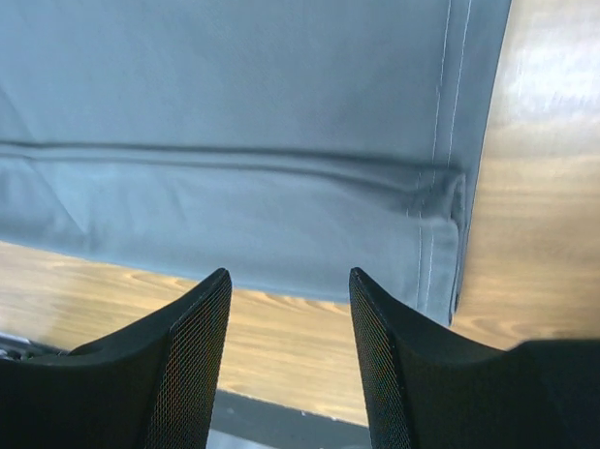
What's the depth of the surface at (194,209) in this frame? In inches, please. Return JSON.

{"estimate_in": 9.5}

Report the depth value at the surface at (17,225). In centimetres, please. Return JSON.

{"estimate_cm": 32.8}

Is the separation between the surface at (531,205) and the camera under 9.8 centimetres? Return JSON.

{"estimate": false}

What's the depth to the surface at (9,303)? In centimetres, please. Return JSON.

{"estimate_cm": 46.5}

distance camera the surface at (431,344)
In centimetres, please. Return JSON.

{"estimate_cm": 7.4}

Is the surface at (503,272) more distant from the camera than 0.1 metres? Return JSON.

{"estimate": true}

